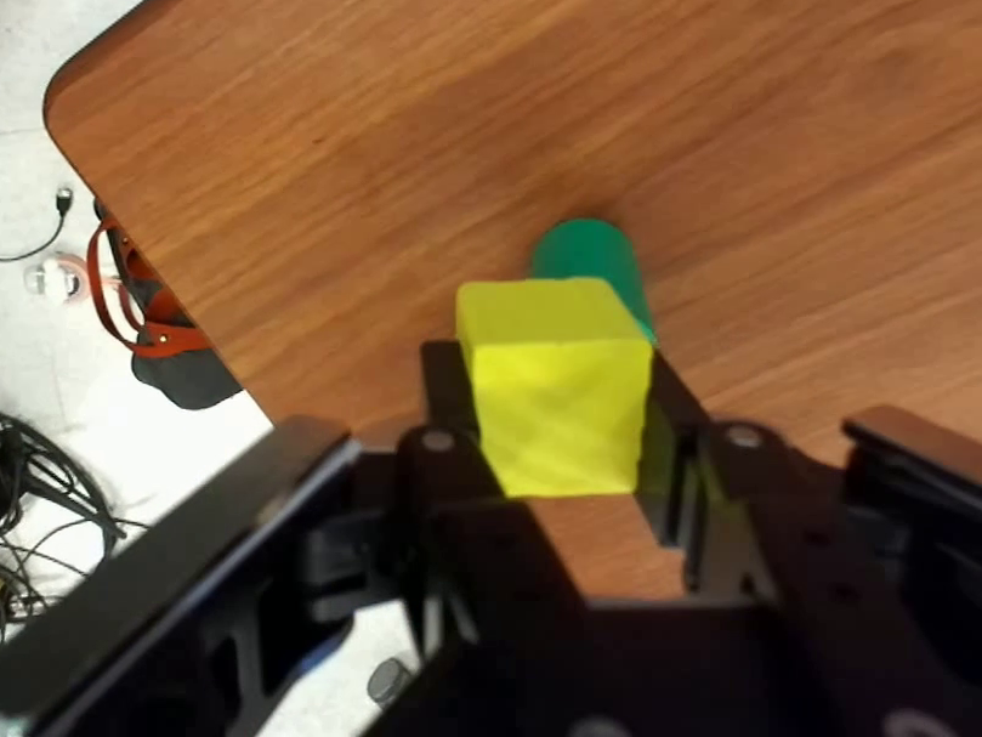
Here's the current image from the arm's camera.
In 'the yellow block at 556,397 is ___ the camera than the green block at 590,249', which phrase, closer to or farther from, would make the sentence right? closer to
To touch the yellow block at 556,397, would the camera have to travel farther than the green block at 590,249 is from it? no
